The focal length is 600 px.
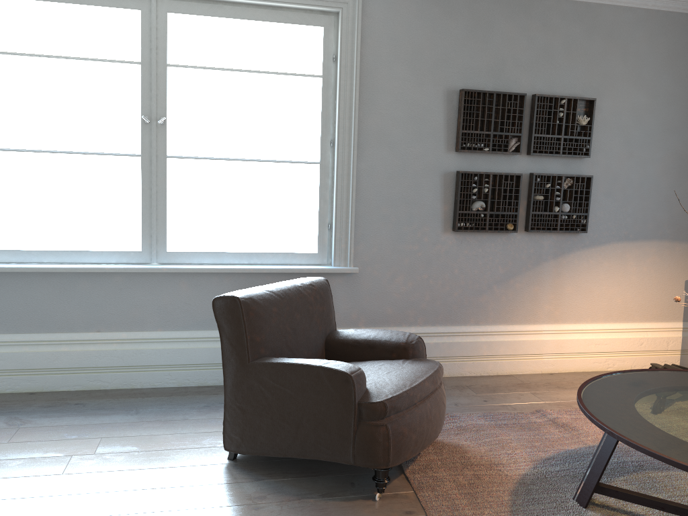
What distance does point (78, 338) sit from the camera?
367cm

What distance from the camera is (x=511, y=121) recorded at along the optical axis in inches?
160

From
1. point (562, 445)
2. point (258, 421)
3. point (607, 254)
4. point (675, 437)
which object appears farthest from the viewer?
point (607, 254)

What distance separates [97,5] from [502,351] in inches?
137

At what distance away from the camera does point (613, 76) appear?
14.0ft

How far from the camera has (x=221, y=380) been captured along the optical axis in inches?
152

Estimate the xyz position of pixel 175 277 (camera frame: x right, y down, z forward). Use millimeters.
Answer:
(-1068, 150, 3779)

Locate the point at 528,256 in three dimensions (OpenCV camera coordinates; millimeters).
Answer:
(1326, 21, 4283)

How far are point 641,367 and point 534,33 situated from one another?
2.61 meters

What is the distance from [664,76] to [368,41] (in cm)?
224

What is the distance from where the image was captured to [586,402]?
2.31m

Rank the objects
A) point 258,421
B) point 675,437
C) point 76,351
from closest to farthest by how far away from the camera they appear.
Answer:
point 675,437 → point 258,421 → point 76,351

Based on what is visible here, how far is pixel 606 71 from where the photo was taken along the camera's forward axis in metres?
4.26

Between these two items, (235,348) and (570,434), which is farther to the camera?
(570,434)

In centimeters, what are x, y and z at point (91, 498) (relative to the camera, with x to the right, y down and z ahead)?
(-102, 99, 242)

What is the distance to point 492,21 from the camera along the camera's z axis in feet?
13.3

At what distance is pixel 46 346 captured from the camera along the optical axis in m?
3.64

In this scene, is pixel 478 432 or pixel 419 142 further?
pixel 419 142

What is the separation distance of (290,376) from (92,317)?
176cm

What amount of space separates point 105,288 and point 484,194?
257cm

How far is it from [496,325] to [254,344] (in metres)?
2.19

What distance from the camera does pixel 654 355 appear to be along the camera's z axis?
4.55 meters

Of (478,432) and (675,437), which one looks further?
(478,432)
